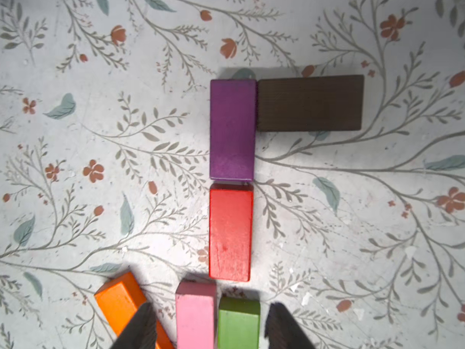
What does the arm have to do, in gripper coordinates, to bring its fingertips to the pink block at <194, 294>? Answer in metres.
left: 0.016 metres / down: 0.068 metres / forward: 0.064 metres
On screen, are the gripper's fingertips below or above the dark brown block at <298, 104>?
below
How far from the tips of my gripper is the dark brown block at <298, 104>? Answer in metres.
approximately 0.115 metres
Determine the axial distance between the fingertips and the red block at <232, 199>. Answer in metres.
approximately 0.079 metres
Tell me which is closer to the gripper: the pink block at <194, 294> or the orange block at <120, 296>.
the pink block
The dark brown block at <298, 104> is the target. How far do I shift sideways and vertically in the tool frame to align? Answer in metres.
right: 0.048 metres / up: 0.053 metres
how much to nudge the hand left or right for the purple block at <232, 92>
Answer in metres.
right: 0.009 metres
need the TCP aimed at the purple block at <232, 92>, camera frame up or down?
up
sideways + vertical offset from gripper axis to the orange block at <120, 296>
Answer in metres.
left: 0.073 metres / down: 0.077 metres
